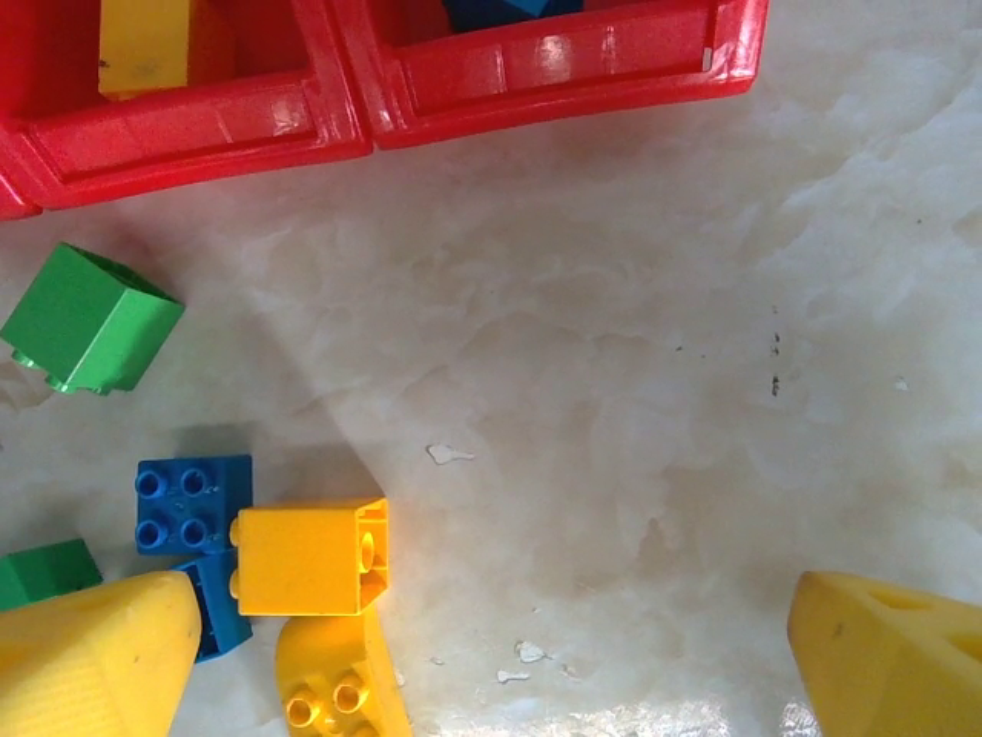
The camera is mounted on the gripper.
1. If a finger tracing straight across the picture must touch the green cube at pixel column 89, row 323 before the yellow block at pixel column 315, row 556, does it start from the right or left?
left
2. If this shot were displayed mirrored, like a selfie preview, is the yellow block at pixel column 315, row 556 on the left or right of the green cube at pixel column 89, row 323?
left
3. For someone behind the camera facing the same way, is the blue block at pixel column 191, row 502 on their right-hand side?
no
